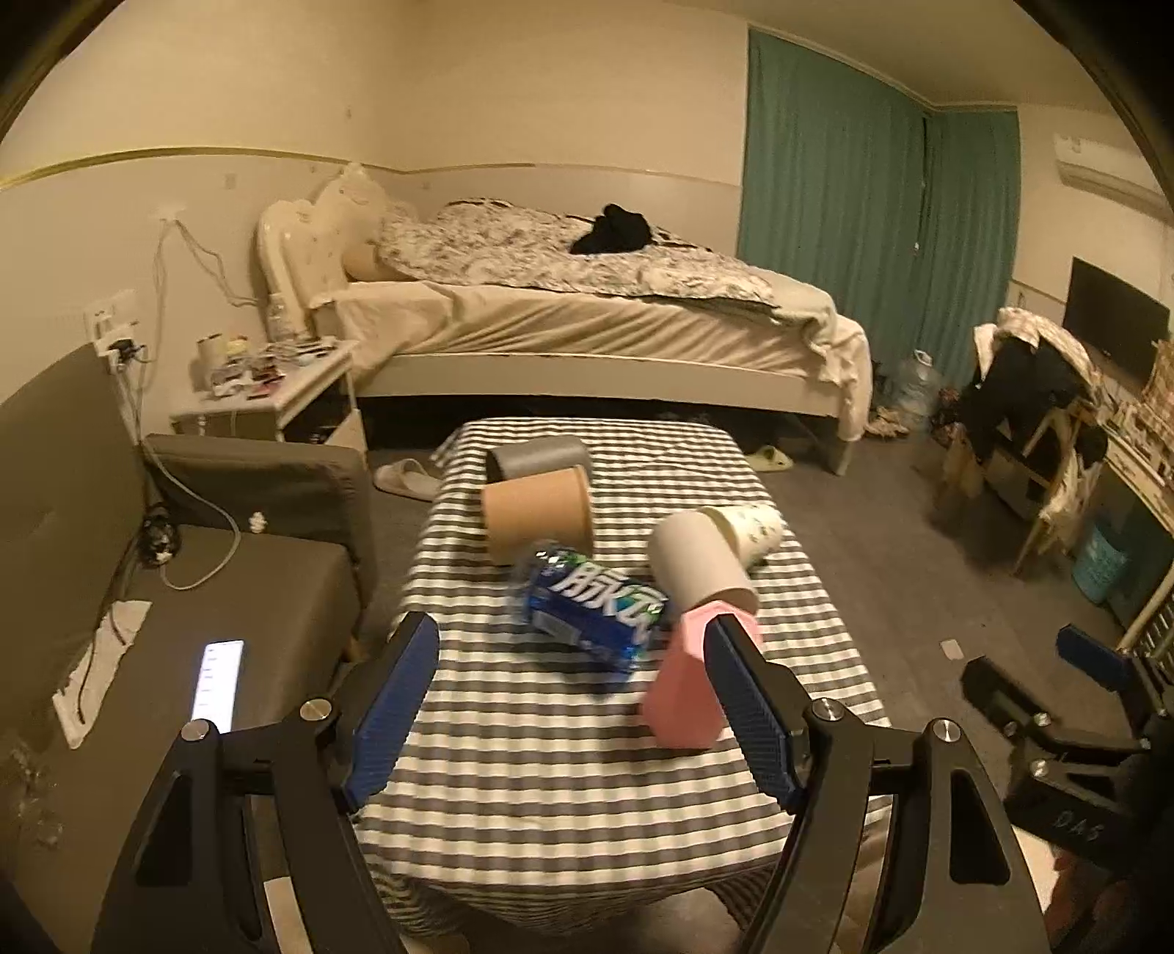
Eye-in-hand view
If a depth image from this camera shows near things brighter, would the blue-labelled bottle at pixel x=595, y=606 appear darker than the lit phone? no
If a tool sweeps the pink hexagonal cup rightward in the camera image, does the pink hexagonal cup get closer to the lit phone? no
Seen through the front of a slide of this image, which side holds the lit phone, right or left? left
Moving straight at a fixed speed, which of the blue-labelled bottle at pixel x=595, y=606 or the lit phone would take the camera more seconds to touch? the lit phone
